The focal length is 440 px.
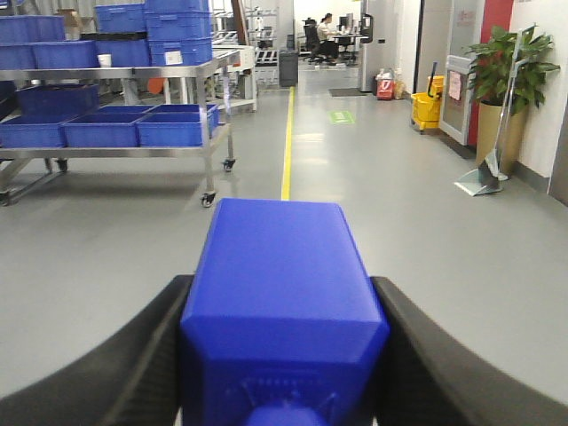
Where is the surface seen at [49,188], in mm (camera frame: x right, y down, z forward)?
(-1706, -74, 3197)

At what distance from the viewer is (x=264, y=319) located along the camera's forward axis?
9.3 cm

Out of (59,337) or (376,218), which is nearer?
(59,337)

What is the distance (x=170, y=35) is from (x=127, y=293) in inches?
60.82

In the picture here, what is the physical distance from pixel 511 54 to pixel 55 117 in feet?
9.927

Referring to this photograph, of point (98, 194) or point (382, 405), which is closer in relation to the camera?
point (382, 405)

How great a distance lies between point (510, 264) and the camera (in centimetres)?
212.2

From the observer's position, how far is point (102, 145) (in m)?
2.781

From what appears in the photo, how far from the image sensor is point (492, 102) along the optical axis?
10.212 ft

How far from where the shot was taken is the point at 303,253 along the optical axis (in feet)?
0.391

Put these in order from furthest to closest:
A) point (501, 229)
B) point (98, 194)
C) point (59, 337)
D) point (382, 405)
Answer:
1. point (98, 194)
2. point (501, 229)
3. point (59, 337)
4. point (382, 405)

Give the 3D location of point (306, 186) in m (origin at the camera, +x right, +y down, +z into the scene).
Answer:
(0.152, -0.085, 3.120)

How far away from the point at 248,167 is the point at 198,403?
348.6cm

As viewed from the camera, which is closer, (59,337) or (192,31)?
(59,337)

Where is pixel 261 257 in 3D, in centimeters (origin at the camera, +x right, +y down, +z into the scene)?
(-0.6, 1.6, 11.6)

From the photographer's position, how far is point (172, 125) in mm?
2723

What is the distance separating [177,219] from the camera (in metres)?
2.676

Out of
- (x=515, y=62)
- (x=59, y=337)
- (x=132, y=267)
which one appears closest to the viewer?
(x=59, y=337)

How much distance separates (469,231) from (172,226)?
1687 millimetres

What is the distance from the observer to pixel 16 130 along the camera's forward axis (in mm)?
2783

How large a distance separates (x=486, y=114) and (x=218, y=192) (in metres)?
1.951

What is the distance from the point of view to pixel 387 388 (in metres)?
0.094

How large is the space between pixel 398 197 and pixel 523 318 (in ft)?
4.187
